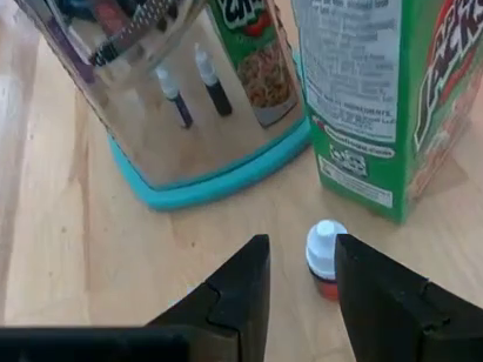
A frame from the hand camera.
quick one: gripper goes right, does it move away from the tiny white-capped red bottle at (324, 259)?
Answer: No
Determine whether the green carton at (404, 76) is down or up from the tiny white-capped red bottle at (324, 259) in the image.
Answer: Up
Horizontally in the frame, is the hand to the right or left of the green carton at (404, 76)?
Answer: Left
Would a 3 centimetres advance of the gripper push its fingertips past the spot where they're even with the tiny white-capped red bottle at (324, 259)?
Answer: Yes
